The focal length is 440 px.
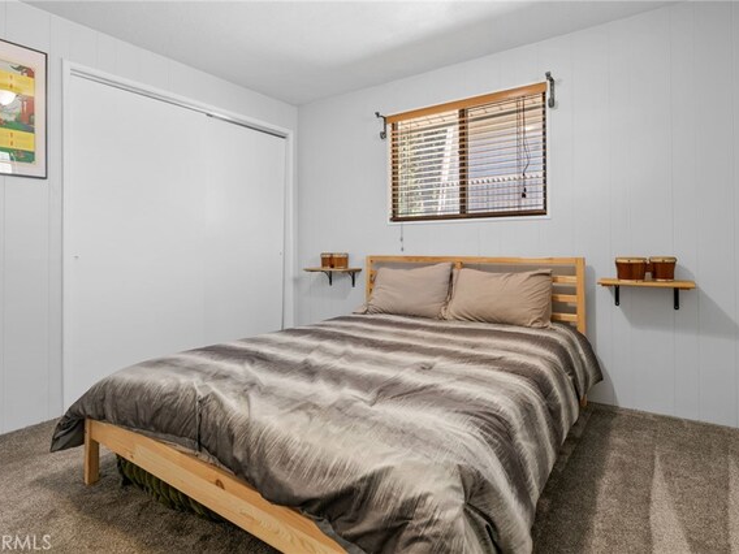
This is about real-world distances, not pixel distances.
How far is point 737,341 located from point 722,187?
0.87m

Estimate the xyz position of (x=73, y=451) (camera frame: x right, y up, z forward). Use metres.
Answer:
(-1.52, -0.90, 2.21)

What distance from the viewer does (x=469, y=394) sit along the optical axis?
56.8 inches

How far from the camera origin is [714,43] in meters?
2.51

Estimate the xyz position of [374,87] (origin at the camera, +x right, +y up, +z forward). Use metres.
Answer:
(0.04, 1.65, 3.81)

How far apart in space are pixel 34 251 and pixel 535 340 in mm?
2917

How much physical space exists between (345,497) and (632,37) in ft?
10.2

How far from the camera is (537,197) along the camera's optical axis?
3.09 meters

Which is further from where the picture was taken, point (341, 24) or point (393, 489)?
point (341, 24)

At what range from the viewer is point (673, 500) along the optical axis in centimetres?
178

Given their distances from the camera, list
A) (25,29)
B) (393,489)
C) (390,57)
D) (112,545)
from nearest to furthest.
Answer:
(393,489) < (112,545) < (25,29) < (390,57)

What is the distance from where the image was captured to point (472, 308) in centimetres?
283

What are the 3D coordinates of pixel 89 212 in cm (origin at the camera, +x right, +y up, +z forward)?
(-184, 42, 283)

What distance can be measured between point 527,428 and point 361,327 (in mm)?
1392

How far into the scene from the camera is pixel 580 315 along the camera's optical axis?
111 inches

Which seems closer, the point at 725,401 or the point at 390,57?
the point at 725,401

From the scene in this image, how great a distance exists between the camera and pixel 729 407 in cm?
252

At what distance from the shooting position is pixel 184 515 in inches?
65.9

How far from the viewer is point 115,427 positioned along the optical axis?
1.73 m

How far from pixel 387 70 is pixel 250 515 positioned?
10.7 feet

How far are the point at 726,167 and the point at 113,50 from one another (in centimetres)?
388

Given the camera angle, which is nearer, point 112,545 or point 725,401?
point 112,545

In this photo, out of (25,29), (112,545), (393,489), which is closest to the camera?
(393,489)
